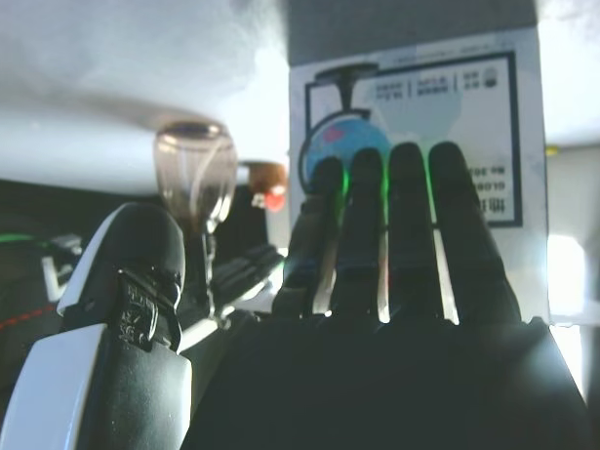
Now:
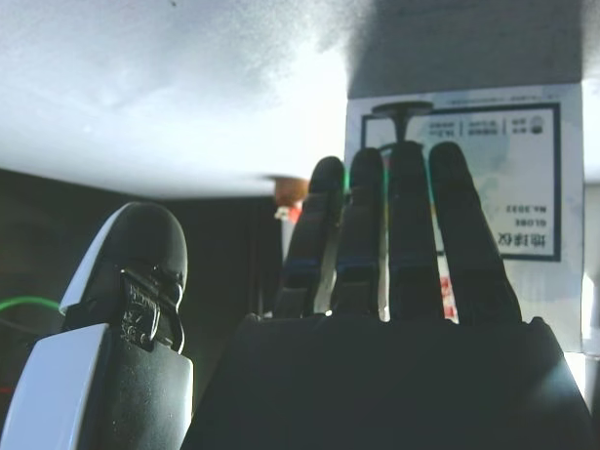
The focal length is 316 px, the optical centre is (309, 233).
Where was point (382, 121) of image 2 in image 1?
[327, 88]
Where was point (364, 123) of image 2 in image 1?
[308, 92]
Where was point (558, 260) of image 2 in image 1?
[520, 225]
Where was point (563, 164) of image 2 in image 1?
[521, 118]
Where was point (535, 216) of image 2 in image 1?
[492, 178]
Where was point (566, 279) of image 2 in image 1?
[529, 245]
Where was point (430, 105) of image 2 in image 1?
[376, 66]
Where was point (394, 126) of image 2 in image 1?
[339, 92]
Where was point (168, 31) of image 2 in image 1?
[72, 4]
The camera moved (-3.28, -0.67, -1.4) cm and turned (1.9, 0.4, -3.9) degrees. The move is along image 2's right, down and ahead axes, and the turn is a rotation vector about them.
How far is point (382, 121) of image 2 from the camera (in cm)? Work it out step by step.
Match in image 1: (327, 88)
Lens distortion: small
Without the rotation = (327, 88) rotated by (-1.9, -0.4, 3.9) degrees = (334, 102)
Parallax in x = 334 - 382 = -48 px
Pixels from centre = 334 - 309 = 25 px
Depth = (focal length × move right - pixels from centre × move ahead) / parallax = (316 × (-3.28) - 25 × (-1.4)) / (-48) = (-1036.48 - (-35)) / (-48) = -1001.48 / (-48) = 20.9 cm
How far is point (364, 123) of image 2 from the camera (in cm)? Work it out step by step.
Match in image 1: (308, 92)
Lens distortion: small
Without the rotation = (308, 92) rotated by (-1.9, -0.4, 3.9) degrees = (315, 105)
Parallax in x = 315 - 364 = -49 px
Pixels from centre = 315 - 309 = 6 px
Depth = (focal length × move right - pixels from centre × move ahead) / parallax = (316 × (-3.28) - 6 × (-1.4)) / (-49) = (-1036.48 - (-8.4)) / (-49) = -1028.08 / (-49) = 21.0 cm
